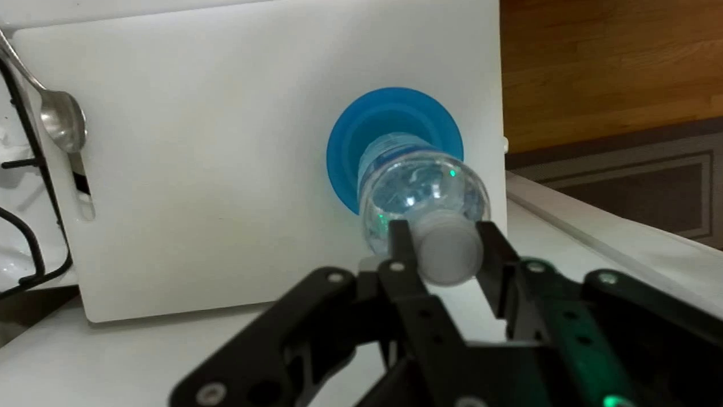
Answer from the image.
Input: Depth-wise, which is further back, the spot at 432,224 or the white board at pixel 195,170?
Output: white board at pixel 195,170
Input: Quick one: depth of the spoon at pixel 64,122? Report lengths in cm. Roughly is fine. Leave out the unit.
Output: 38
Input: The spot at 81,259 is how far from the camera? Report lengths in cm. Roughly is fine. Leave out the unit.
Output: 43
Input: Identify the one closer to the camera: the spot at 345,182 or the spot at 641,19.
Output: spot at 345,182
